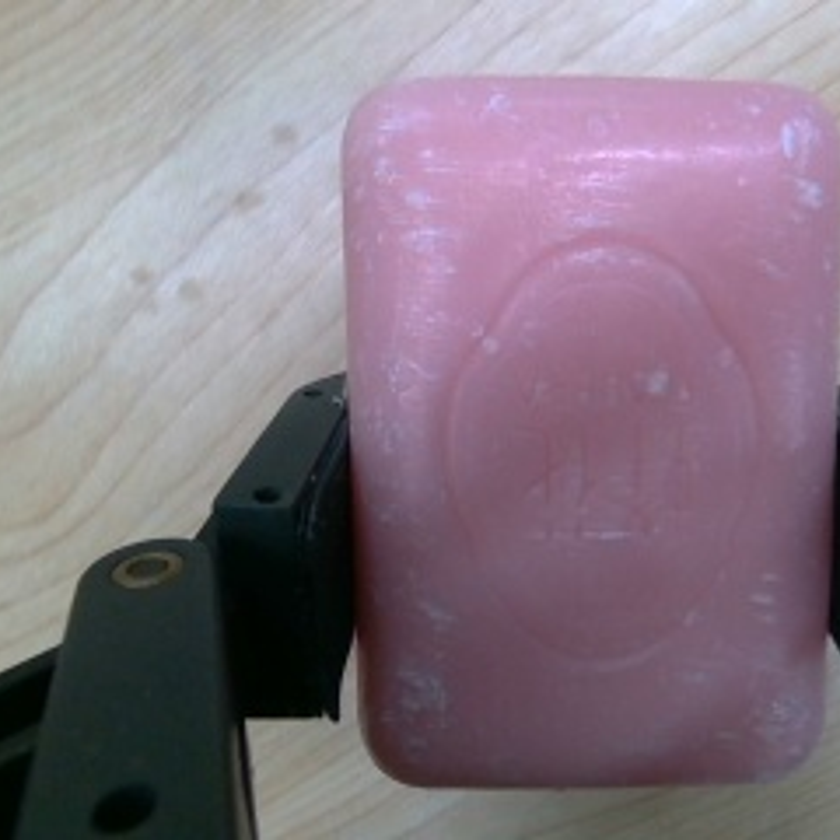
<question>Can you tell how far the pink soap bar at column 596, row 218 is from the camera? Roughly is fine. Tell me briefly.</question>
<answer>It's about 0.06 m away.</answer>
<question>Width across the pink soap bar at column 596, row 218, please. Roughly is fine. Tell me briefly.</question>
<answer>The pink soap bar at column 596, row 218: about 0.04 m.</answer>
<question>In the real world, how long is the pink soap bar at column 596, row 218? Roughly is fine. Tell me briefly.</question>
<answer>I'd say 0.06 m.</answer>
